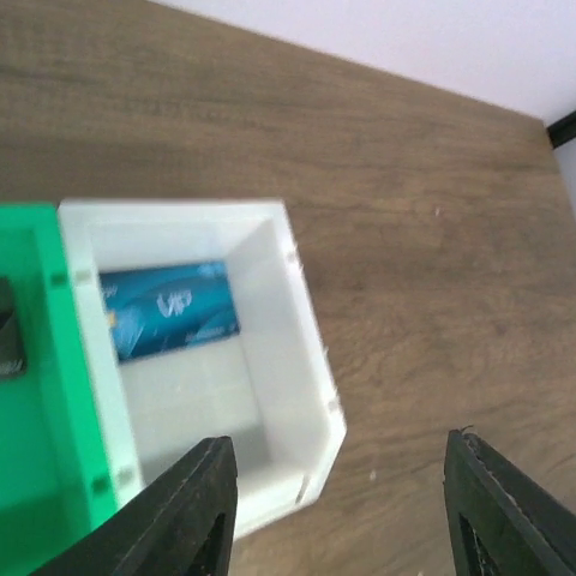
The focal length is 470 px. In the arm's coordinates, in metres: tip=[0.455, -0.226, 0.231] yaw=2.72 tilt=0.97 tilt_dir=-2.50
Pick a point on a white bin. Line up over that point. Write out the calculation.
White bin: pixel (257, 387)
Going straight down, the gripper lands at: (116, 471)
Gap right in the picture ~ 0.079 m
Gap up in the picture ~ 0.054 m
Picture right, in the arm's axes = (cos(yaw), sin(yaw)) = (cos(2.72), sin(2.72)) = (-0.912, 0.409)
Picture up, in the arm's axes = (-sin(yaw), cos(yaw)) = (-0.409, -0.912)
Move = gap right * picture right + gap up * picture up = 0.079 * (-0.912, 0.409) + 0.054 * (-0.409, -0.912) = (-0.094, -0.017) m
Target = tip + move = (0.455, -0.226) + (-0.094, -0.017) = (0.361, -0.243) m
Distance to move = sqrt((-0.094)**2 + (-0.017)**2) = 0.096 m
Lined up before moving (within 0.02 m)? 0.096 >= 0.02, so no
